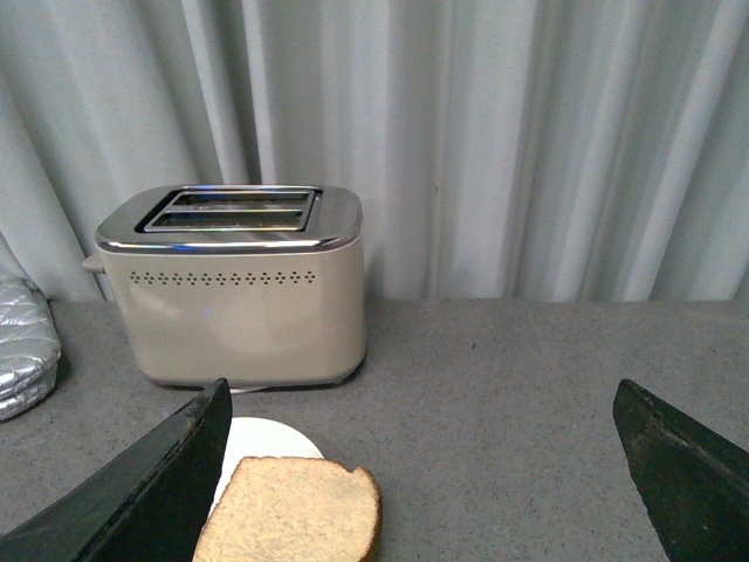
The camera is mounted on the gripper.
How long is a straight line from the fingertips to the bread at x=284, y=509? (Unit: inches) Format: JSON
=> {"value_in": 12.1}
